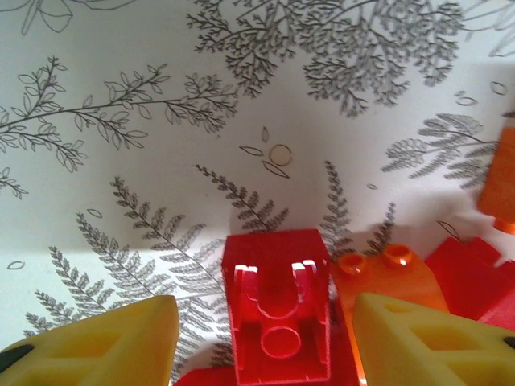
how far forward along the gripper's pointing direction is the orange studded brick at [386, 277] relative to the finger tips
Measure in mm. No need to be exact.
11 mm
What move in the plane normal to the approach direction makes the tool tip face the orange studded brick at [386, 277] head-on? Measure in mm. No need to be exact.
right: 40 mm / up: 2 mm
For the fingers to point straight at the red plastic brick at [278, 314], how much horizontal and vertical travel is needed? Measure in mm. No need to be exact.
right: 4 mm / down: 4 mm
